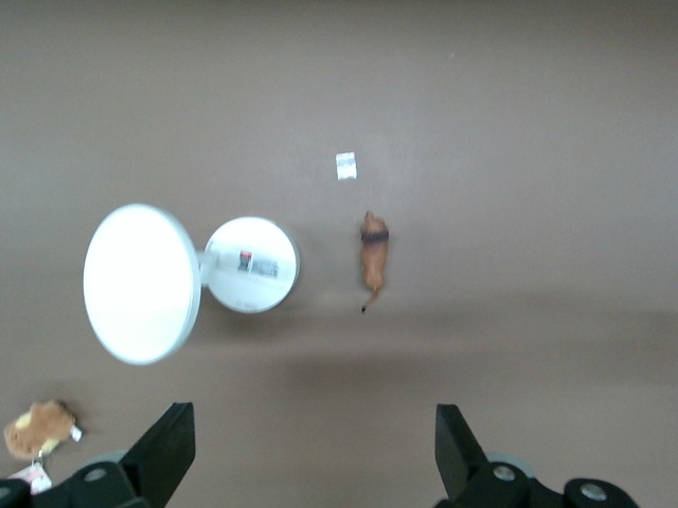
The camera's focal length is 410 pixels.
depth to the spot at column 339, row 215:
21.1 inches
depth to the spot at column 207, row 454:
22.3 inches
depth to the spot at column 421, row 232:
21.1 inches
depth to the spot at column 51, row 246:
21.5 inches
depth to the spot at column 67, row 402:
22.2 inches
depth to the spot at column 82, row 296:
21.7 inches
